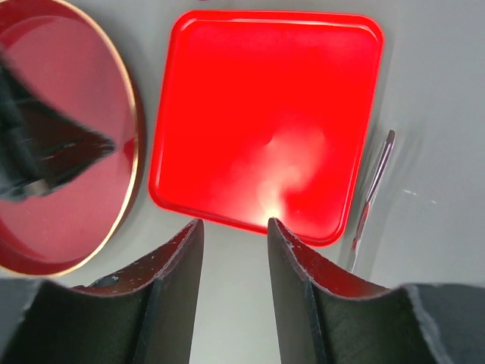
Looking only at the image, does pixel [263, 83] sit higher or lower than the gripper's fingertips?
Pixel [263, 83] is higher in the image.
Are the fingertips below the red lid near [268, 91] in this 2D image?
Yes.
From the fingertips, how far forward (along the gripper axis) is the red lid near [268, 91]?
It's 0.149 m.
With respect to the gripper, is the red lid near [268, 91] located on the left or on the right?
Hmm, right.
